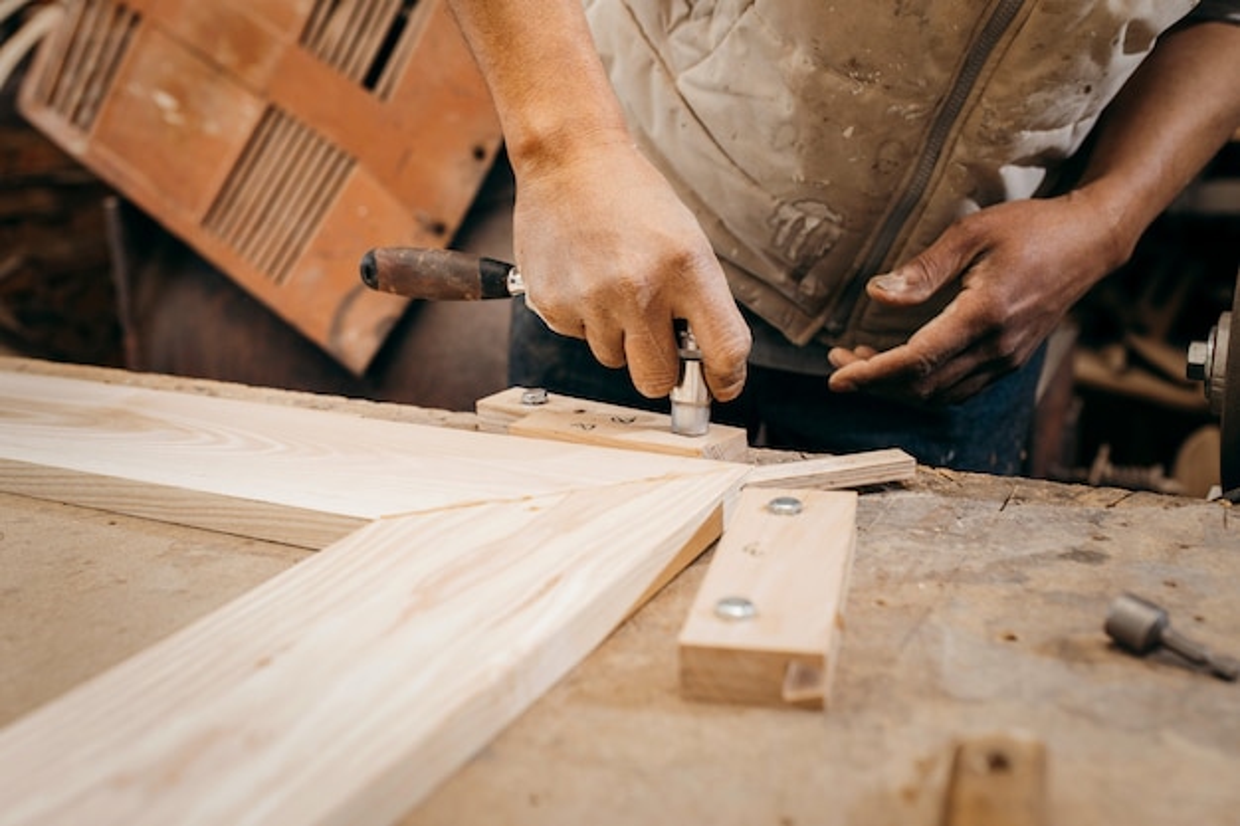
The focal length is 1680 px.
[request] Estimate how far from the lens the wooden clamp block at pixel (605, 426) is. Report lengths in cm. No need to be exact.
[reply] 97 cm
